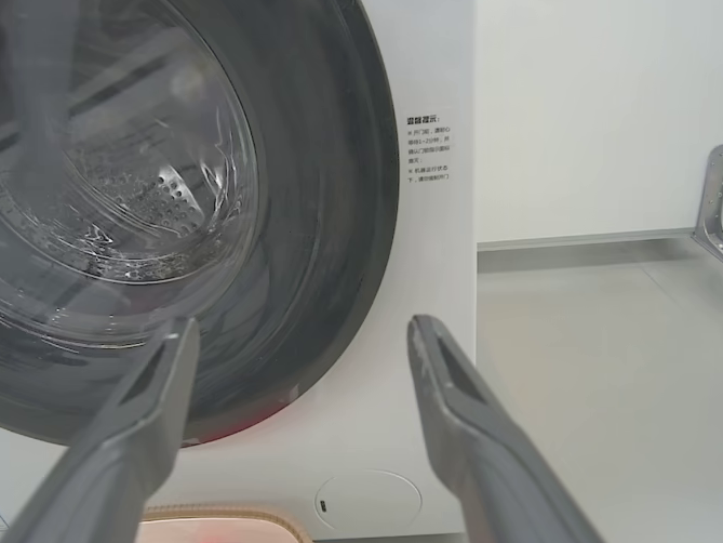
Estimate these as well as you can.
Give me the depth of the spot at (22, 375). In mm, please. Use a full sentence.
Looking through the camera, the spot at (22, 375) is about 442 millimetres away.

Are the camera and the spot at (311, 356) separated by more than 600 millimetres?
No.

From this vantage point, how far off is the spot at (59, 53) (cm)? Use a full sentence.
The spot at (59, 53) sits 37.5 centimetres from the camera.

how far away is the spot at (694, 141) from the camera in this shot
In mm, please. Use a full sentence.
The estimated depth of the spot at (694, 141) from the camera is 1017 millimetres.

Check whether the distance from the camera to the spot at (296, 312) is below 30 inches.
Yes.

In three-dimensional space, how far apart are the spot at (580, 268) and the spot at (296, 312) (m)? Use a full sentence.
Measured point to point, the spot at (580, 268) and the spot at (296, 312) are 0.905 metres apart.

